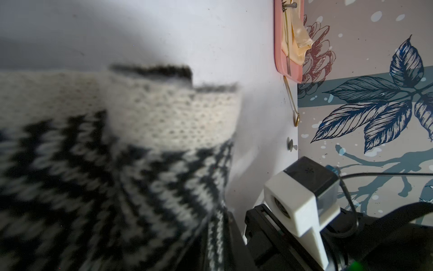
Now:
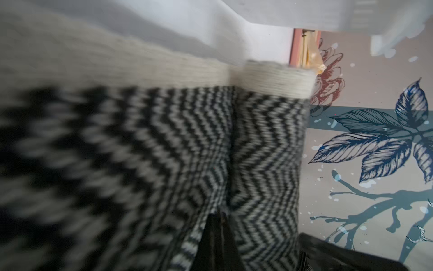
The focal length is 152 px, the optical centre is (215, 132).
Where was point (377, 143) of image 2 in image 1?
[376, 109]
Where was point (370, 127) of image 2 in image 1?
[367, 95]
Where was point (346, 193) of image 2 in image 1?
[353, 166]
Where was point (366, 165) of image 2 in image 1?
[368, 134]
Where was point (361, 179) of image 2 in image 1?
[366, 149]
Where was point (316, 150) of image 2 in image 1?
[316, 128]
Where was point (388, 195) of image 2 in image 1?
[395, 159]
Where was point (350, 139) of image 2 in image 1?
[348, 111]
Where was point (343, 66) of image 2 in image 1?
[331, 38]
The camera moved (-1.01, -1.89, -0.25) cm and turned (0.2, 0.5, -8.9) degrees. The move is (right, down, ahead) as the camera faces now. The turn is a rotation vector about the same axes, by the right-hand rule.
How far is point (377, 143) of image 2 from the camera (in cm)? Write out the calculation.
In image 1: (376, 109)
Lens distortion: small
With the camera's turn undone = (376, 109) rotated by (-0.2, -0.5, 8.9) degrees = (375, 135)
Shift in y = 135 − 143 = -8 px, too small to triangulate
Depth ≈ 50.1 cm
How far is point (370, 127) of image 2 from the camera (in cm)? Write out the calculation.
In image 1: (367, 95)
Lens distortion: small
With the camera's turn undone = (367, 95) rotated by (-0.2, -0.5, 8.9) degrees = (368, 120)
Shift in y = 120 − 127 = -7 px, too small to triangulate
Depth ≈ 50.4 cm
